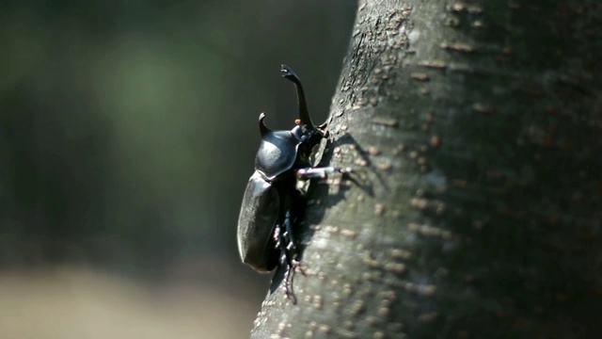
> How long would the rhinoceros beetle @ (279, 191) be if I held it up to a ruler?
Best guess, 63 mm.
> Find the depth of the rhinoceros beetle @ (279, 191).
Approximately 349 mm.
